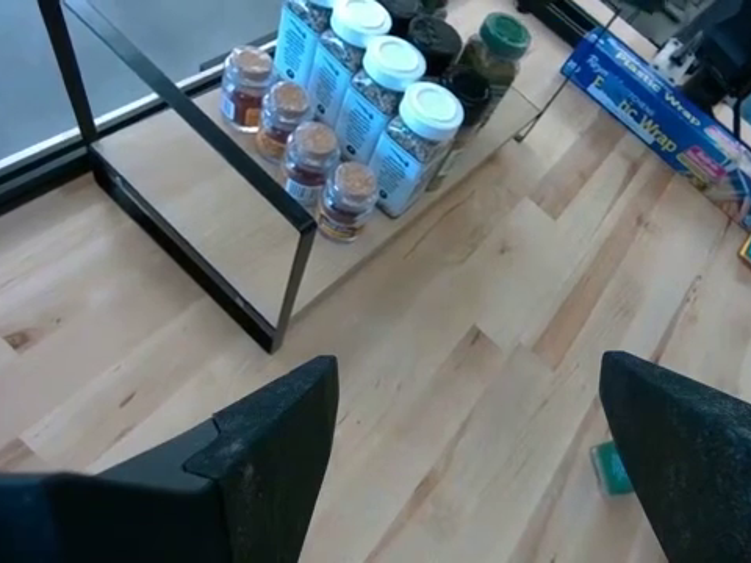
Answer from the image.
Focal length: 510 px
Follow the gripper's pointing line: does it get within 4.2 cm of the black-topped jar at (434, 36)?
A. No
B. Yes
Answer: A
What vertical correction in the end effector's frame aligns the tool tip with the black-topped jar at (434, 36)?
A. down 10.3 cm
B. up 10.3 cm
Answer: B
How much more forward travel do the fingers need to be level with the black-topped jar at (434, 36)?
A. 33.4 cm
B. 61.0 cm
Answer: A
